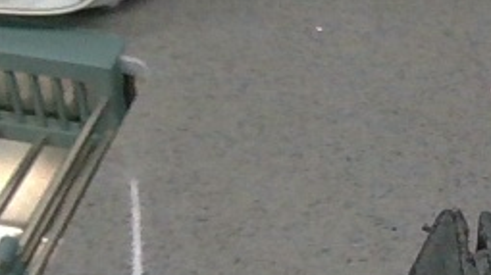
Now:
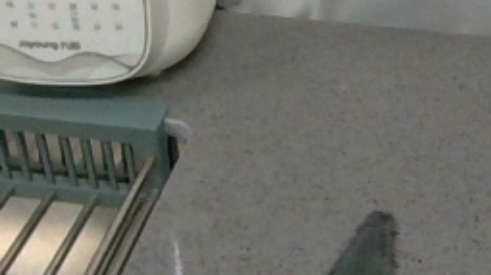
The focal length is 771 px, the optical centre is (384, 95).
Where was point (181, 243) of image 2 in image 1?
[132, 199]
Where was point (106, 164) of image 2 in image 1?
[56, 101]
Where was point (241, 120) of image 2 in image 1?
[205, 60]
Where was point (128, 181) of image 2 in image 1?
[79, 121]
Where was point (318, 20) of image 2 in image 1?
out of view
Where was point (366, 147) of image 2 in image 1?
[341, 97]
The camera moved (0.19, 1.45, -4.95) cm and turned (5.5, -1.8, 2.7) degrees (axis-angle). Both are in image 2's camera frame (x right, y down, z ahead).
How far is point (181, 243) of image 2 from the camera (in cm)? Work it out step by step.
Match in image 1: (132, 199)
Lens distortion: small
With the camera's turn undone = (132, 199) rotated by (-5.5, 1.8, -2.7) degrees = (161, 286)
Disparity in y = 286 - 243 = 43 px
Pixels from centre = 286 - 95 = 191 px
Depth = (focal length · move down - pixels from centre · move ahead) / disparity = (771 · 1.45 - 191 · (-4.95)) / 43 = (1117.95 - (-945.45)) / 43 = 2063.4 / 43 = 48.0 cm
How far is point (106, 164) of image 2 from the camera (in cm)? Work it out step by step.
Match in image 1: (56, 101)
Lens distortion: small
With the camera's turn undone = (56, 101) rotated by (-5.5, 1.8, -2.7) degrees = (85, 190)
Disparity in y = 190 - 164 = 26 px
Pixels from centre = 190 - 95 = 95 px
Depth = (focal length · move down - pixels from centre · move ahead) / disparity = (771 · 1.45 - 95 · (-4.95)) / 26 = (1117.95 - (-470.25)) / 26 = 1588.2 / 26 = 61.1 cm
